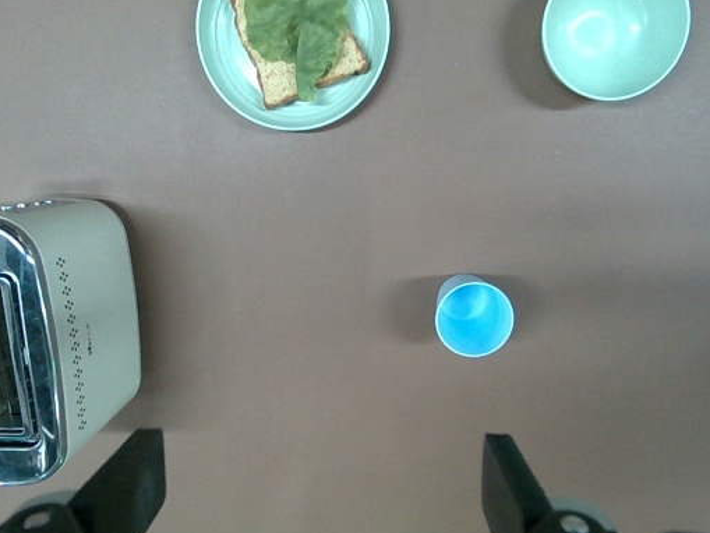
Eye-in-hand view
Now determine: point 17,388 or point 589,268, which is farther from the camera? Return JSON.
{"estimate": "point 589,268"}
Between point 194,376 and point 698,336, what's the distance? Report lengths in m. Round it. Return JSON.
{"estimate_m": 0.59}
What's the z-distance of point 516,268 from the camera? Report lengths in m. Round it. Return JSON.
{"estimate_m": 0.61}
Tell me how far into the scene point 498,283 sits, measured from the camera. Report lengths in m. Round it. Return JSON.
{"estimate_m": 0.61}
